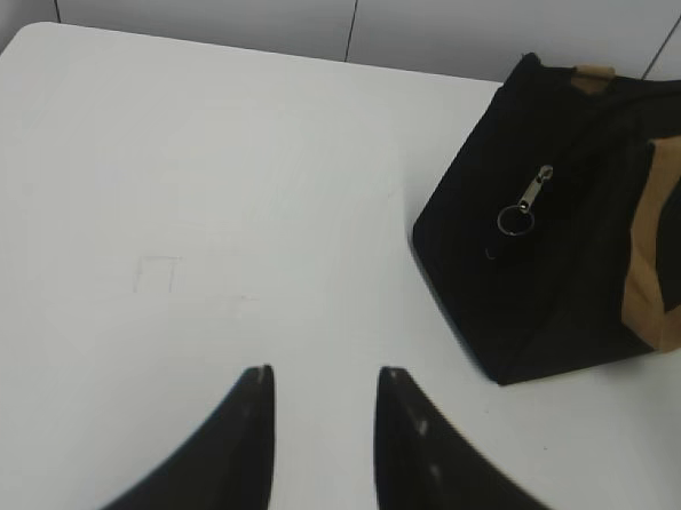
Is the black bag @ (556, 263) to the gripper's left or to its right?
Right

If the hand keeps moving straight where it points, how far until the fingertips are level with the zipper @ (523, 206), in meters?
Roughly 0.236 m

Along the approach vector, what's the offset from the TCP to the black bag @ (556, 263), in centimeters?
Roughly 20.7 cm

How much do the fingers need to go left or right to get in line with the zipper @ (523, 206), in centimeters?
12.3 cm right

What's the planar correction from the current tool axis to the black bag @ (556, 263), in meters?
0.136 m right, 0.045 m down

